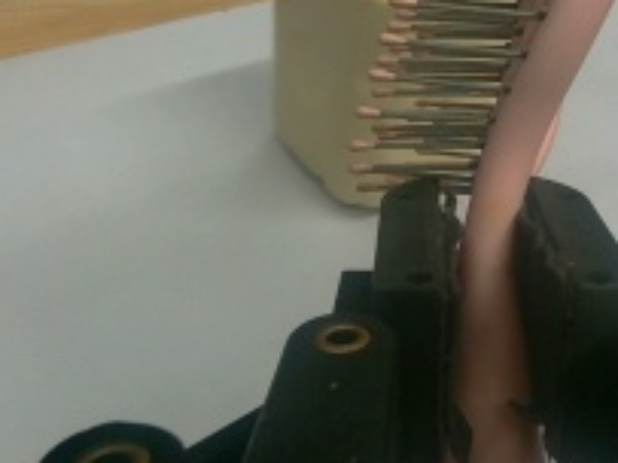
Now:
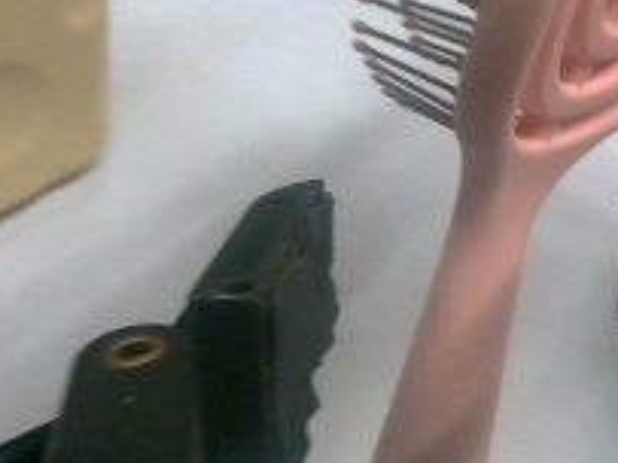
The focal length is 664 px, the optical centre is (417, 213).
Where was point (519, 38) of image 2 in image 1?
moved
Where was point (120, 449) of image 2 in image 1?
on the gripper
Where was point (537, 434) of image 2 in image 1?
out of view
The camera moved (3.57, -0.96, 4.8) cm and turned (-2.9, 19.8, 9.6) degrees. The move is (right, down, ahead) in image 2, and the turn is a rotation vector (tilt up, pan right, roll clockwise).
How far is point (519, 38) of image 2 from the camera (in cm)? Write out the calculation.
Same point in image 1: it moved, so can't triangulate
Estimated depth ≈ 8.8 cm
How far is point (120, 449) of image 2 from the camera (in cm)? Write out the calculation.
Same point in image 1: it moves with the camera, so can't triangulate
Estimated depth ≈ 5.6 cm
